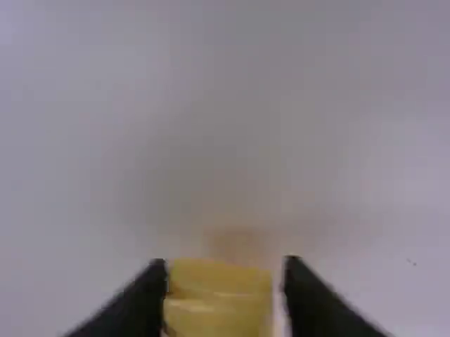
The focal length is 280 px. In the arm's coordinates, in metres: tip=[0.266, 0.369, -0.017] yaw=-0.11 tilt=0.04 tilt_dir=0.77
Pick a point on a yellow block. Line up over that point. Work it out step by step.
Yellow block: pixel (219, 302)
Where the gripper would land: (226, 239)
Error right in the image ≈ -0.003 m
Error up in the image ≈ -0.008 m
Image right, in the arm's axes = (cos(yaw), sin(yaw)) = (cos(-0.11), sin(-0.11)) = (0.994, -0.110)
Image up, in the arm's axes = (-sin(yaw), cos(yaw)) = (0.110, 0.994)
Move = error right * image right + error up * image up = -0.003 * (0.994, -0.110) + (-0.008) * (0.110, 0.994) = (-0.004, -0.008) m
Target = tip + move = (0.266, 0.369) + (-0.004, -0.008) = (0.262, 0.361) m
Length of the move = sqrt((-0.004)^2 + (-0.008)^2) = 0.009 m
Lined up before the move (within 0.02 m)? 0.009 < 0.02, so yes
